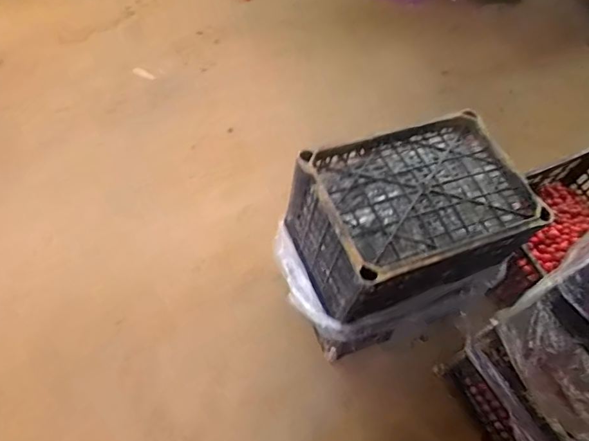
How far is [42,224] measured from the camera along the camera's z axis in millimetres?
1443

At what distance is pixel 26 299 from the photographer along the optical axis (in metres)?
1.308

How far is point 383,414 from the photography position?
1.286 m

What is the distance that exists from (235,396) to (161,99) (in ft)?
3.625

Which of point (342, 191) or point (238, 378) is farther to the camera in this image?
point (238, 378)

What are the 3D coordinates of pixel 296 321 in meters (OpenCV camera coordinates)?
(0.005, 0.287, 1.337)

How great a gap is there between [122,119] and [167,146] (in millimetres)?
216

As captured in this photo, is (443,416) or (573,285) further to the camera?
(443,416)

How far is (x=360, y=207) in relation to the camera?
0.967 metres

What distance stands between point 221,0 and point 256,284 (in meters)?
1.333

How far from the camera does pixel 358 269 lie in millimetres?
876

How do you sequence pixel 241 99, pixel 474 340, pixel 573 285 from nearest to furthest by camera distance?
pixel 573 285 < pixel 474 340 < pixel 241 99

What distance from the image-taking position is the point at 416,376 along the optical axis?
1.330 m

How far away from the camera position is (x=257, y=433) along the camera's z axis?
3.933 feet

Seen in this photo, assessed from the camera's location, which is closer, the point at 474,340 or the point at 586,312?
the point at 586,312

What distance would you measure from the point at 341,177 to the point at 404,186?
134mm

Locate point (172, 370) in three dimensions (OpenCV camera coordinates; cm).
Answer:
(-32.6, 40.0, 124.9)

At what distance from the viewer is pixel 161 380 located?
1230mm

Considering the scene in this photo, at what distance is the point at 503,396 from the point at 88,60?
1.784 metres

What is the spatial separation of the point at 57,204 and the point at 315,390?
98.1cm

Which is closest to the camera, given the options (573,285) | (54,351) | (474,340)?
(573,285)

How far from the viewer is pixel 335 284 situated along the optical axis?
1026mm

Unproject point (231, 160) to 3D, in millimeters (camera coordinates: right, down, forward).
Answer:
(-209, -199, 1570)
